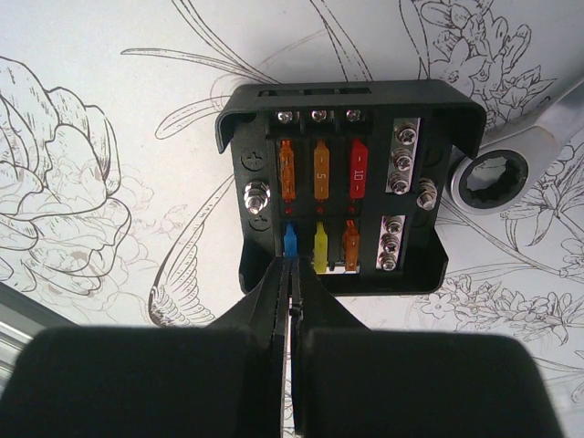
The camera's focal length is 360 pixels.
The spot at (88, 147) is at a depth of 15.6 centimeters.
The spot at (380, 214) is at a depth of 14.1 centimeters.
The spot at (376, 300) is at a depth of 20.9 centimeters.
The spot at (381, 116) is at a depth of 11.9 centimeters.
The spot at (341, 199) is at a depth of 14.0 centimeters.
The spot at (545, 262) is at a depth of 19.2 centimeters.
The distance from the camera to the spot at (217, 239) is 18.4 centimeters.
